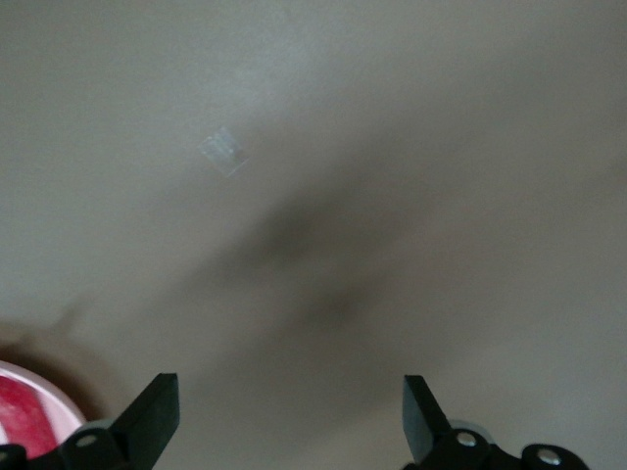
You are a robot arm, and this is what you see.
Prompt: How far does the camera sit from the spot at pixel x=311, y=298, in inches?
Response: Depth: 12.5 inches.

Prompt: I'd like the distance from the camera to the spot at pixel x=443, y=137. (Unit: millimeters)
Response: Roughly 286 millimeters.

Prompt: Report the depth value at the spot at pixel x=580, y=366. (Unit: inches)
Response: The depth is 14.4 inches.

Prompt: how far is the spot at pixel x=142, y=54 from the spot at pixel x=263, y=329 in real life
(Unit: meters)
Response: My estimate is 0.224 meters.

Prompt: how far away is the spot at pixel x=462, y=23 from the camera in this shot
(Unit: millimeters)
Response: It's about 262 millimeters away.

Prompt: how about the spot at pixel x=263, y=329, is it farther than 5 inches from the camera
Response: Yes

